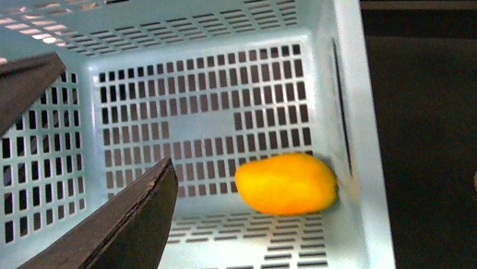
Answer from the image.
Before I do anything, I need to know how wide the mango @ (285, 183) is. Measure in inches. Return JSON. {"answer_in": 2.5}
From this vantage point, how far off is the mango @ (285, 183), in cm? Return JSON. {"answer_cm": 37.4}
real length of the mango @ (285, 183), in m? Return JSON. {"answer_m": 0.105}
